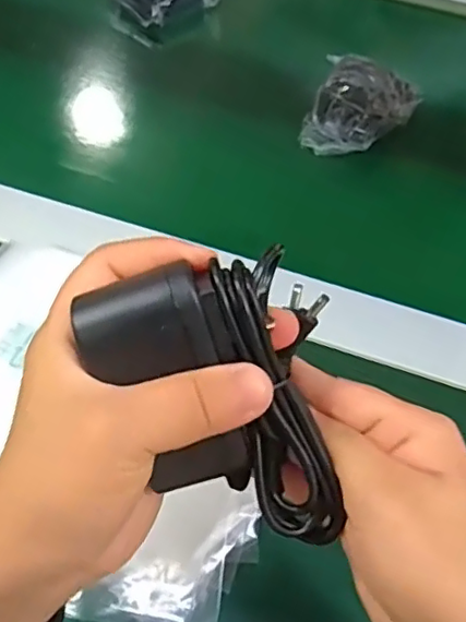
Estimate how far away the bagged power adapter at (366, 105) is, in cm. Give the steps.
Edges: (360, 55), (322, 156)
True span ≈ 9.2 cm
Apparent span = √((360 − 322)² + (156 − 55)²) = 108 px
Focal length ≈ 660 px
Distance from the camera = focal length × true span ÷ apparent span = 660 × 9.2 ÷ 108 = 56.2 cm
